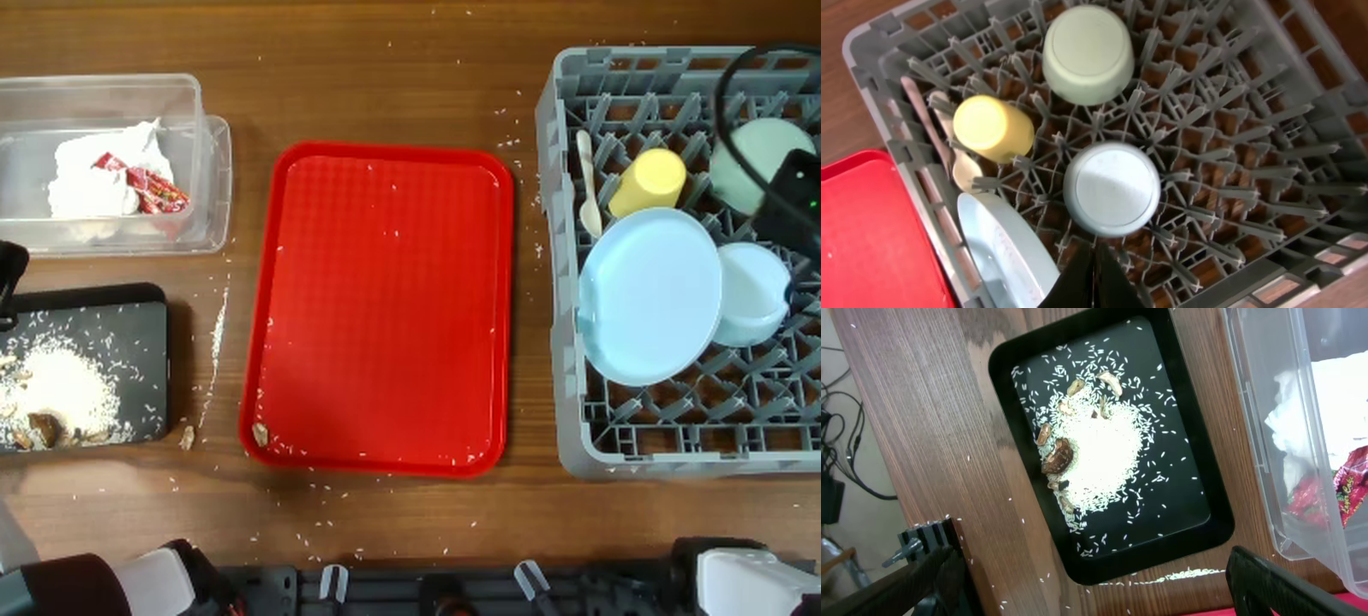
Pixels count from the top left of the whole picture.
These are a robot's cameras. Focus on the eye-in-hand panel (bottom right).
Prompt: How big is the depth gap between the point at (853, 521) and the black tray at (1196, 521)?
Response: 0.818 m.

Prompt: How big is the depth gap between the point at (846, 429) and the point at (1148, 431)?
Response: 0.779 m.

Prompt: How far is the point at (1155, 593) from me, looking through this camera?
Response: 0.340 m.

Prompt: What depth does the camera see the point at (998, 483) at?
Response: 0.331 m.

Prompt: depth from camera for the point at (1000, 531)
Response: 0.339 m.

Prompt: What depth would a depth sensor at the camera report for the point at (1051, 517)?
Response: 0.315 m.

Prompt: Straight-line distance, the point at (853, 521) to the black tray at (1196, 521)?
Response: 1.400 m.

